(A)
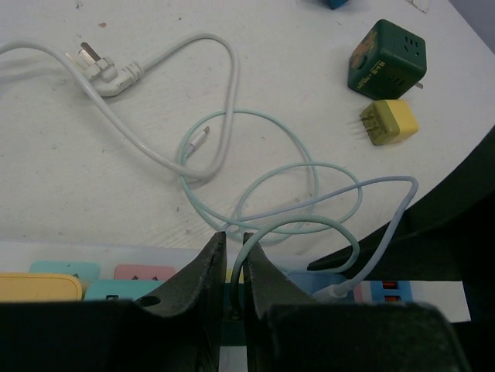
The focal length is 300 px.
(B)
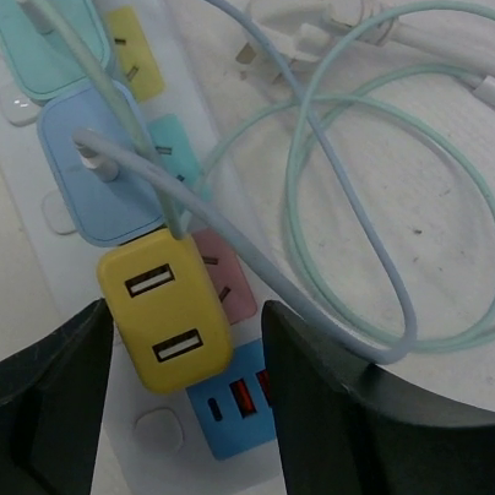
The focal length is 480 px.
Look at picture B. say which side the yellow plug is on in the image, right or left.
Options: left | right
left
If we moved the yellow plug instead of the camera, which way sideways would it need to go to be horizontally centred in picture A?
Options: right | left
left
